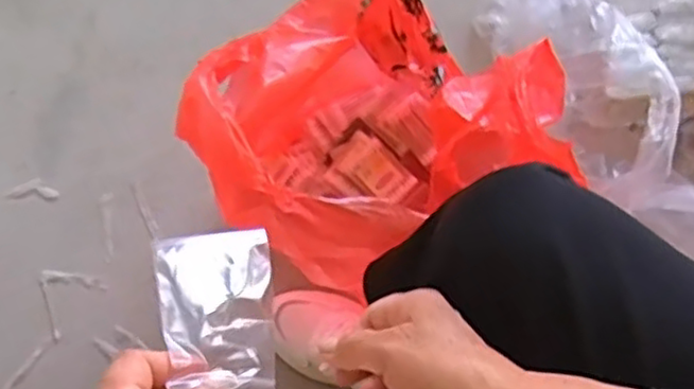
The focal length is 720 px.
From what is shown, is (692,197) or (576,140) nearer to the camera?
(692,197)

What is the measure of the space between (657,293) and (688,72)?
441mm

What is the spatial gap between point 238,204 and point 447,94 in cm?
22.6

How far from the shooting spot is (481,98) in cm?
70.2

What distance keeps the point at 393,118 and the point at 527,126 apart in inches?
9.26

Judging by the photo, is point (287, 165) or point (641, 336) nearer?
point (641, 336)

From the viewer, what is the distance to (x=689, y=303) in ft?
1.19

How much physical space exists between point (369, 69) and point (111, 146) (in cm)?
35.4

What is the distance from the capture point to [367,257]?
0.66 m

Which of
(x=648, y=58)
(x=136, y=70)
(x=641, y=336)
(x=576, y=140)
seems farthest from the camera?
(x=136, y=70)

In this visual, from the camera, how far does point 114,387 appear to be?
13.56 inches

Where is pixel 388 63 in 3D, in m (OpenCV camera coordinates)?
(0.048, -0.150, 0.827)

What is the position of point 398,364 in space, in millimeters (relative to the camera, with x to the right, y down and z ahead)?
(25, 82, 349)

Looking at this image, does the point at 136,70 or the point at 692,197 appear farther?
the point at 136,70

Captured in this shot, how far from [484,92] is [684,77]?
206 millimetres

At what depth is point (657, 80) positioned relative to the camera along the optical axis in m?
0.63

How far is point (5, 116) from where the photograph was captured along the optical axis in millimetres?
950

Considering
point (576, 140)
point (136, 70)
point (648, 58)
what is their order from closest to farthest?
point (648, 58), point (576, 140), point (136, 70)

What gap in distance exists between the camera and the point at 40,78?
961 millimetres

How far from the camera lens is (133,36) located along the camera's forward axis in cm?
98.1

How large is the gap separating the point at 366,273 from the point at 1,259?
525mm

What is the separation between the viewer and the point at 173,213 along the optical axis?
931 mm

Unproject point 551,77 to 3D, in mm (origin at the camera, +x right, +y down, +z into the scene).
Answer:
(193, -110, 682)
